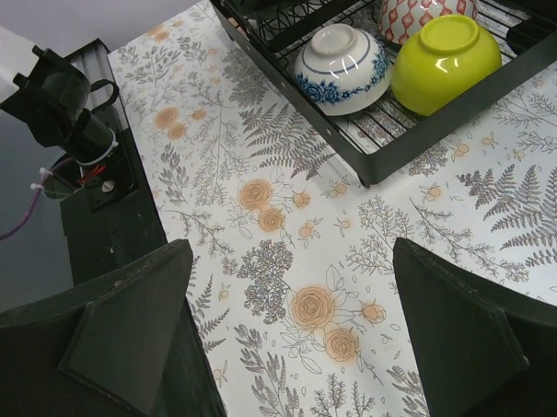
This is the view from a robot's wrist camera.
To grasp the lime-green bowl located at <453, 52>, the jaws have to slide right.
Along the gripper's pointing direction, the dish rack located at <371, 135> lies ahead of the fingertips by nine inches.
Ignoring sideways offset, the lime-green bowl located at <453, 52> is ahead of the fingertips along the tool axis by nine inches.
